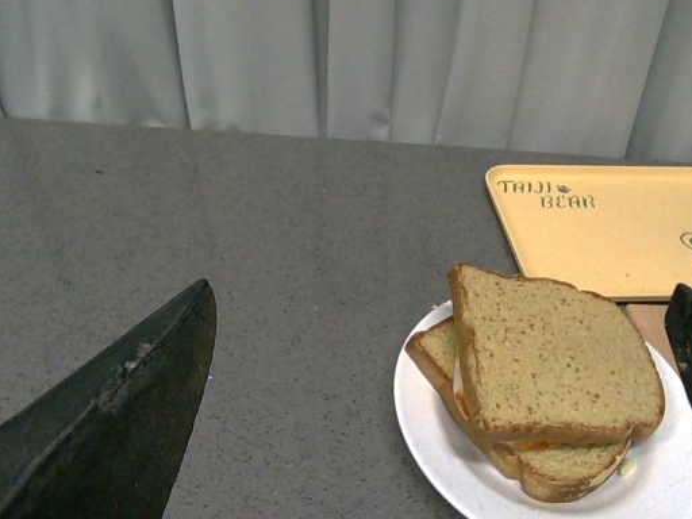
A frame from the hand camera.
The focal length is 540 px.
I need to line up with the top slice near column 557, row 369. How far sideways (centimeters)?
Right 9.7 cm.
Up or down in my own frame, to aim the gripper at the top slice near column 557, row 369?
Down.
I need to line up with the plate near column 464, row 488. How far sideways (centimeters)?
Right 3.4 cm.
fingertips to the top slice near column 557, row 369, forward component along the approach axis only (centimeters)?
Around 16.2 cm.
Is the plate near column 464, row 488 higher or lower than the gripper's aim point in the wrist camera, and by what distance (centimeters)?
Down 23.1 cm.
